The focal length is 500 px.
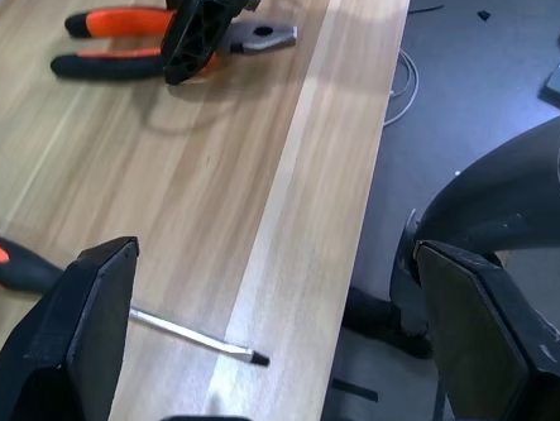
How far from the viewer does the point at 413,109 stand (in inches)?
42.30

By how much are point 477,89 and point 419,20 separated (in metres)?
0.226

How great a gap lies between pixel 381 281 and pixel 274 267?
26.18 inches

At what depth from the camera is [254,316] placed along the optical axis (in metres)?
0.247

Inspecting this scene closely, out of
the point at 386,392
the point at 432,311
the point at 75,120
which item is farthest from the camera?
the point at 386,392

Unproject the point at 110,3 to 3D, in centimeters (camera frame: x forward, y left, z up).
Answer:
(35.5, 12.2, 14.9)

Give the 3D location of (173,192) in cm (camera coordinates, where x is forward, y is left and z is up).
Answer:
(28.1, 6.1, 1.0)

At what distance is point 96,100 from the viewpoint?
12.30 inches

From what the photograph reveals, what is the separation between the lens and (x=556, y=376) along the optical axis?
0.078m

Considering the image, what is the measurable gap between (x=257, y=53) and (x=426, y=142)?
2.552ft

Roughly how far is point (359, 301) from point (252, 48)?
55.0 centimetres

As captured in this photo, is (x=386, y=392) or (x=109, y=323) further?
(x=386, y=392)

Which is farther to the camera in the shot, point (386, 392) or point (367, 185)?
point (386, 392)

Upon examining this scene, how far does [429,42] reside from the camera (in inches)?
45.98

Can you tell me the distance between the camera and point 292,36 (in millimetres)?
320

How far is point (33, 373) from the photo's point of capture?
77 millimetres

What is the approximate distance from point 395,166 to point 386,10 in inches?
26.36

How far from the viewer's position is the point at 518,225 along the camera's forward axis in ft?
1.315

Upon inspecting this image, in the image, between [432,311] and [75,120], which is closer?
[432,311]

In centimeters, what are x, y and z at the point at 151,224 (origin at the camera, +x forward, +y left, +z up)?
(27.1, 7.1, -0.8)

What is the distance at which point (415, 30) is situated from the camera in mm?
1184

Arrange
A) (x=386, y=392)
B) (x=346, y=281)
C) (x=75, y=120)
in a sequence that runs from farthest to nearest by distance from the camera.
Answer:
(x=386, y=392) → (x=75, y=120) → (x=346, y=281)

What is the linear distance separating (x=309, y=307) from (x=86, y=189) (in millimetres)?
144
